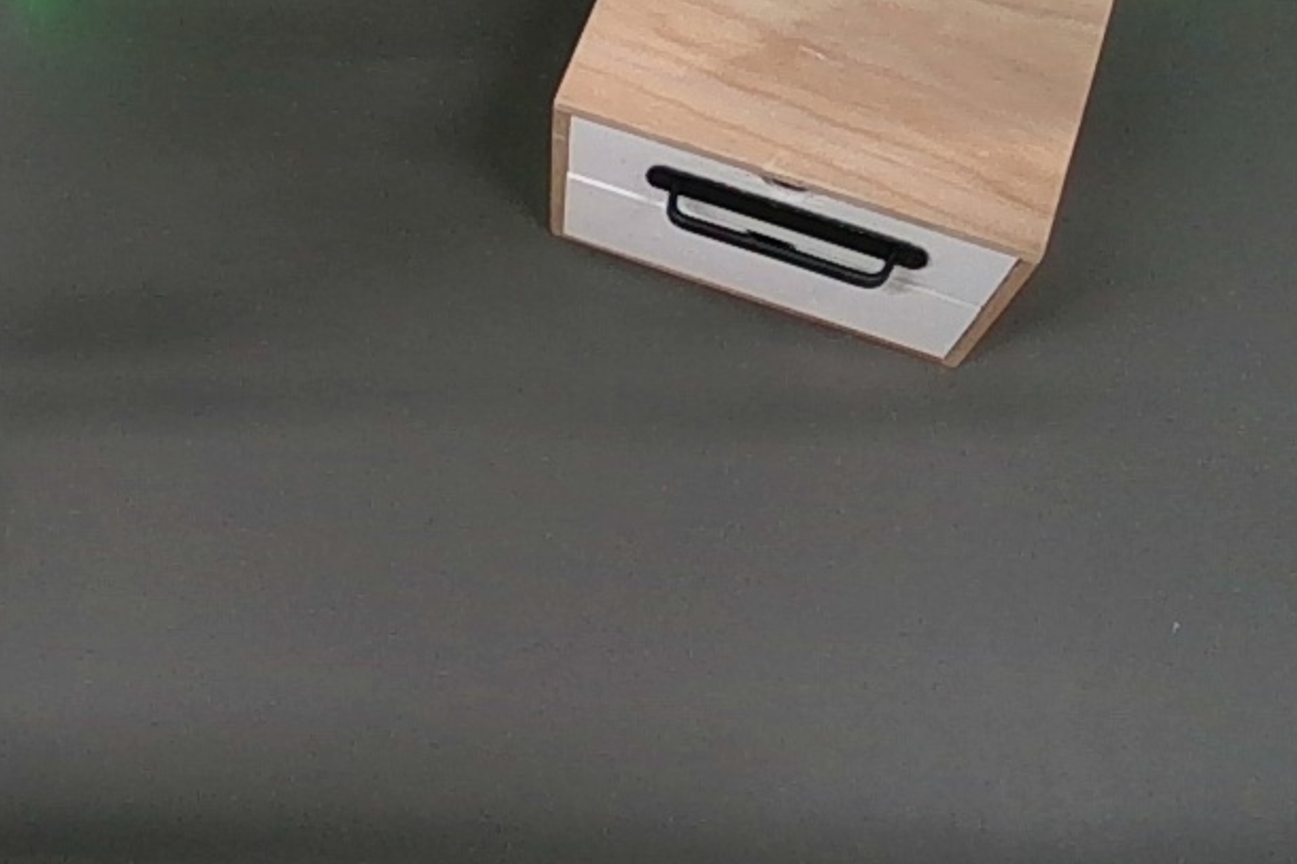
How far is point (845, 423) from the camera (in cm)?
108.7
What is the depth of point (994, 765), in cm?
99.4
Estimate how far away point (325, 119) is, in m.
1.204
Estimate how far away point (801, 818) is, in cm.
98.9
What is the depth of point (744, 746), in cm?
100.7
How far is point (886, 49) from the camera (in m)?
0.960
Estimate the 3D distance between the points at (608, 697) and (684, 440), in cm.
21.1
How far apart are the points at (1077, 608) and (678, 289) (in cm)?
38.6
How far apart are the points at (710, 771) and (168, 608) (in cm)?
42.3
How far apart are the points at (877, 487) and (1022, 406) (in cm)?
13.6
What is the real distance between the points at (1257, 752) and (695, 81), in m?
0.624
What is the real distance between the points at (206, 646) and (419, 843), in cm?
21.7
